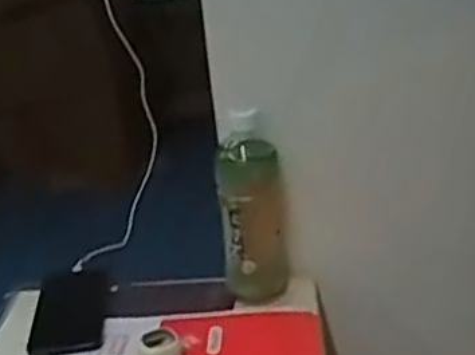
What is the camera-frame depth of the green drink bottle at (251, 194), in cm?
82.6
